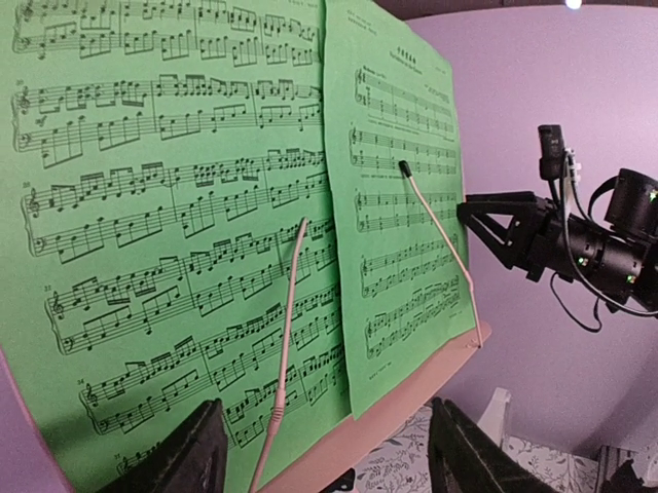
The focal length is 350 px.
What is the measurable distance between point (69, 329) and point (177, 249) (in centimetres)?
5.9

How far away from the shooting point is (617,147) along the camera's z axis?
0.478m

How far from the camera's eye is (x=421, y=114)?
0.268m

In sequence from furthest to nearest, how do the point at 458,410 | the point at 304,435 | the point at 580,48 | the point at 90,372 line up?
the point at 580,48, the point at 304,435, the point at 90,372, the point at 458,410

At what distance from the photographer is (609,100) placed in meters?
0.468

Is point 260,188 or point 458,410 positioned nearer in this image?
point 458,410

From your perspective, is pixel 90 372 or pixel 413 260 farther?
pixel 413 260

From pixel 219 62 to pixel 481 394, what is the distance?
0.865 metres

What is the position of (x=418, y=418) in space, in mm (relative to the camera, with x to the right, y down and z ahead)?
(226, 430, 761)

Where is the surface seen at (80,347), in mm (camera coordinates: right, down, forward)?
(-98, 42, 113)

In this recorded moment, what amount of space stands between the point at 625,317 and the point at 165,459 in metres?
0.775

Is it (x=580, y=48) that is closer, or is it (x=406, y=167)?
(x=406, y=167)

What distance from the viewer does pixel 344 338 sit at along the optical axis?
21.0 centimetres

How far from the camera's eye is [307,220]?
0.193 m

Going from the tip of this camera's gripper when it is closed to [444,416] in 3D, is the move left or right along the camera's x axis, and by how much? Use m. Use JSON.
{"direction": "right", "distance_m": 0.032}

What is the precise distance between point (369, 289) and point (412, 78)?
0.170 metres

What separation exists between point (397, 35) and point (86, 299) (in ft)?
0.876

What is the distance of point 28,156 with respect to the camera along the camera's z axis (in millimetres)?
95

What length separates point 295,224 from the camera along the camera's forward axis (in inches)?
7.40

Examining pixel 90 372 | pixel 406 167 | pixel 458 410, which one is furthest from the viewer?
pixel 406 167

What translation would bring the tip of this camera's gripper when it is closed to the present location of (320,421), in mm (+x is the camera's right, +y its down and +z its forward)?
(-4, 64, 112)

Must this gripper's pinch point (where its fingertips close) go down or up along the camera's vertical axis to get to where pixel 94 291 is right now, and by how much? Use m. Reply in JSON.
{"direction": "up", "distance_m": 0.032}

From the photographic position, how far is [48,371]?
10.2 centimetres

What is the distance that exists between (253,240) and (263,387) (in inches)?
3.13

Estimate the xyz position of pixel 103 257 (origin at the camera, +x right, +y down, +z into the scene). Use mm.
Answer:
(-89, 6, 120)

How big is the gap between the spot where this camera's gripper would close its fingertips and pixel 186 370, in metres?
0.084

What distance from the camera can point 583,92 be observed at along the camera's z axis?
1.634 ft
